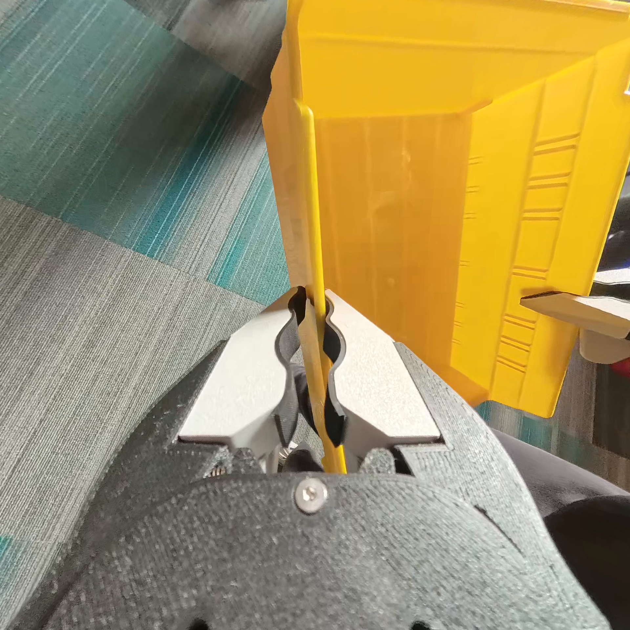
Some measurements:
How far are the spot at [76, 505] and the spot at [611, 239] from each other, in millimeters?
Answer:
1484
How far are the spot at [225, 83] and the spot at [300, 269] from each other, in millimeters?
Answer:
1480
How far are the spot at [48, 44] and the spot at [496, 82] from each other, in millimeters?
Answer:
1532
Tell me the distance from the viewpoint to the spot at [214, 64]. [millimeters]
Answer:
1153
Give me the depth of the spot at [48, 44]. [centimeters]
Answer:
93.4
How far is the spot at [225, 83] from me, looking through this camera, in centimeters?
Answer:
116.1
